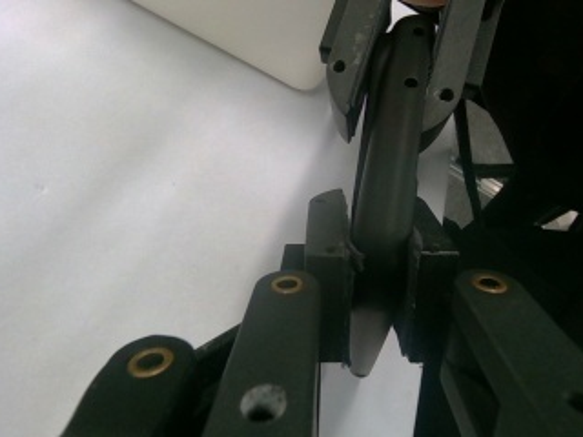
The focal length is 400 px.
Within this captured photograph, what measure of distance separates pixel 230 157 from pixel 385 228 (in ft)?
0.650

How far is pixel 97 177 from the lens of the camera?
235 mm

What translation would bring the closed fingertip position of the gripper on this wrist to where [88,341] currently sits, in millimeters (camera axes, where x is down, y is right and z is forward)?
(52, -116, 84)

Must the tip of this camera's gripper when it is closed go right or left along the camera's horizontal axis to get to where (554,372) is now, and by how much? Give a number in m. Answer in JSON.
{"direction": "right", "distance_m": 0.017}

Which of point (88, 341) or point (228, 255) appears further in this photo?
point (228, 255)

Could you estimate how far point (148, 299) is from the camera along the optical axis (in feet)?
0.697

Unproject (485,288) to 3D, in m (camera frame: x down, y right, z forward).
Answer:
(0.013, 0.036, 0.071)

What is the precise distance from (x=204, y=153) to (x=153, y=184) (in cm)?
4.1

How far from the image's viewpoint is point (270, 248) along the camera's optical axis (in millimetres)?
251

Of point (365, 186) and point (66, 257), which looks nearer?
point (365, 186)

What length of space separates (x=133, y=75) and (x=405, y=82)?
0.226 meters

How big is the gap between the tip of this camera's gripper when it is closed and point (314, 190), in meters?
0.176

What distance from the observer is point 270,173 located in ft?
0.913

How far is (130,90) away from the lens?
0.889 ft

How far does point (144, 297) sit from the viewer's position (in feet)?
0.698

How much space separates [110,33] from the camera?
287mm

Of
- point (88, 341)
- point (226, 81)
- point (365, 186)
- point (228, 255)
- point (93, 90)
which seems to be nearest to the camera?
point (365, 186)

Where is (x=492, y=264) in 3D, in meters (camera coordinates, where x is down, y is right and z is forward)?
(0.037, 0.161, 0.303)

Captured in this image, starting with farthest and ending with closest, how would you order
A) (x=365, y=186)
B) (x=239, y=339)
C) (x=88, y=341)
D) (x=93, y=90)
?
1. (x=93, y=90)
2. (x=88, y=341)
3. (x=365, y=186)
4. (x=239, y=339)

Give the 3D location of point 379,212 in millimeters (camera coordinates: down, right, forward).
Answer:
(-2, 21, 92)

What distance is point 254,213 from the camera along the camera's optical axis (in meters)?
0.259

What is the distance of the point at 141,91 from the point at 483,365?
27.3 cm

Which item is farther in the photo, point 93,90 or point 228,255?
point 93,90

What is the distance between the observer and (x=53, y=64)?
0.261 meters

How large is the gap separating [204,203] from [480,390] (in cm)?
20.7

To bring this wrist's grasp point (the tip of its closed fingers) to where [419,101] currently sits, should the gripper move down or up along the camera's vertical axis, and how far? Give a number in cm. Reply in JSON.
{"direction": "up", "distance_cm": 3.9}

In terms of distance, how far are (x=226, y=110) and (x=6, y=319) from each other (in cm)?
18.2
